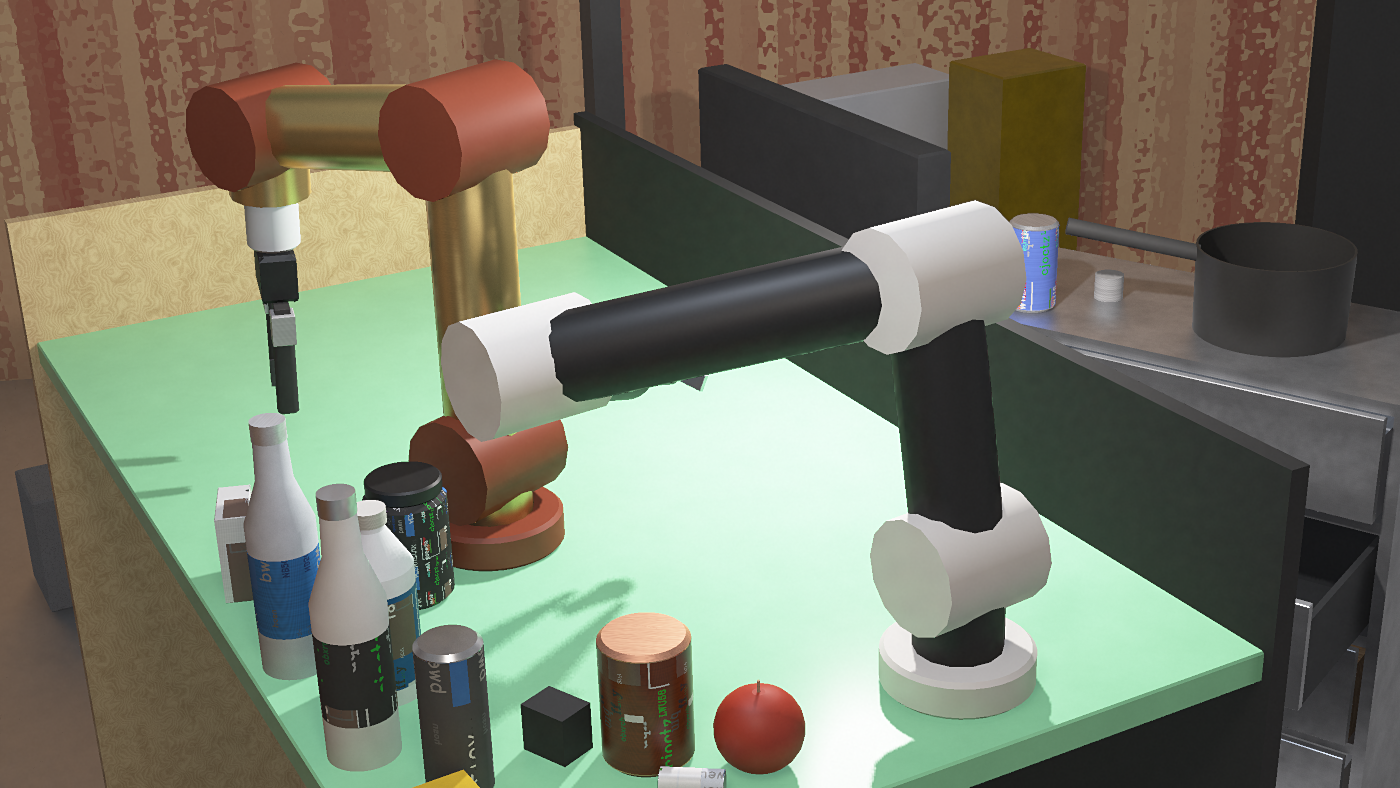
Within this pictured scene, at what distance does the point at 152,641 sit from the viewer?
2622 mm

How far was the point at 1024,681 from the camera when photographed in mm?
1566

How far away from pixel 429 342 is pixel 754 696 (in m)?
1.015

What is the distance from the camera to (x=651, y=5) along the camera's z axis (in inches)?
177.33

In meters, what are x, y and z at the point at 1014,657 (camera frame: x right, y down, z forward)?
(0.259, 0.217, 1.579)

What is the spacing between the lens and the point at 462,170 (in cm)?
165.3

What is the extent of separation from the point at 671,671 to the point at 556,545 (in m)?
0.407

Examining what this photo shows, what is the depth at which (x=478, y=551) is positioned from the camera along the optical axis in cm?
180.4

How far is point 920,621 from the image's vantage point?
1545 mm

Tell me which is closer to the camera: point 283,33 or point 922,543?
point 922,543

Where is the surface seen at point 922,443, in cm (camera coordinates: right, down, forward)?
(17.6, 3.9, 151.4)

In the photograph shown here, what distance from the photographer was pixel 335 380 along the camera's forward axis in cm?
226.6

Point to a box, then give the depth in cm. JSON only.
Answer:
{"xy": [233, 542], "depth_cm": 175.0}

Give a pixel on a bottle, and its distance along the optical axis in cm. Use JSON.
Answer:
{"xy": [280, 554], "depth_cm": 159.7}

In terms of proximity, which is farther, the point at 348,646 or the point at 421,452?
the point at 421,452

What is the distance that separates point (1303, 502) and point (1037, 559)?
0.765ft

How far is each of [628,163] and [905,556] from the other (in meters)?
1.142

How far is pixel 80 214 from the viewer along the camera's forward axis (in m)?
2.381

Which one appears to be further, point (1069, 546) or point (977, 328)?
point (1069, 546)
